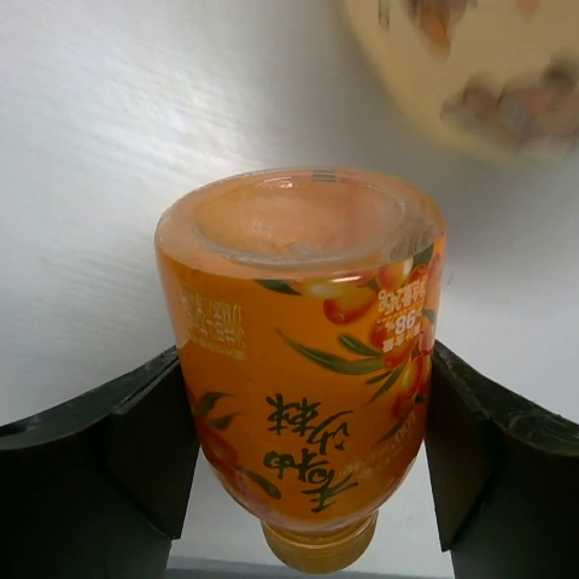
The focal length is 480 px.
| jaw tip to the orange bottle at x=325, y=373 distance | 0.061 meters |
